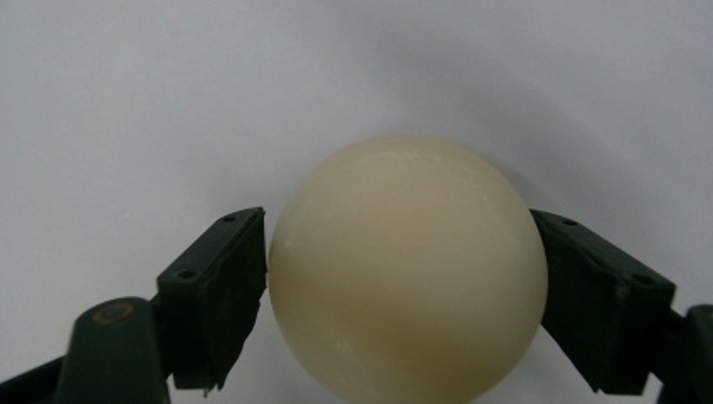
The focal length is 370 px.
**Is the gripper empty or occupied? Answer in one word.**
Occupied

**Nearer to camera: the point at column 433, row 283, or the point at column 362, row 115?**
point at column 433, row 283

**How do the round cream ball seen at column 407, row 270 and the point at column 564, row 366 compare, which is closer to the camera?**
round cream ball seen at column 407, row 270

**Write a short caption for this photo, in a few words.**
Round object between two gripper fingers

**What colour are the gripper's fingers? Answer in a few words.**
Black

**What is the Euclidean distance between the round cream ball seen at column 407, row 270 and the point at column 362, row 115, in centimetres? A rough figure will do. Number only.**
6

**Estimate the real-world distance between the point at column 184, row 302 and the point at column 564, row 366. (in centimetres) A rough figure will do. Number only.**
12

